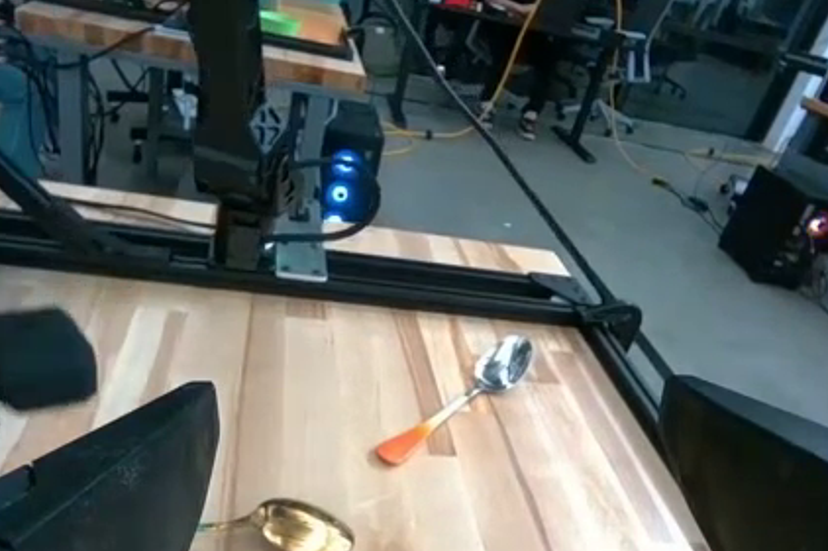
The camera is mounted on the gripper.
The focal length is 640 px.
> Quick one: lateral offset from the jaws to the gold spoon at (295, 524)?
A. right by 7 centimeters B. left by 7 centimeters
B. left by 7 centimeters
> Along the approach direction, how far is the gold spoon at (295, 524) past the fingertips?
A. 22 centimeters B. 46 centimeters
A. 22 centimeters
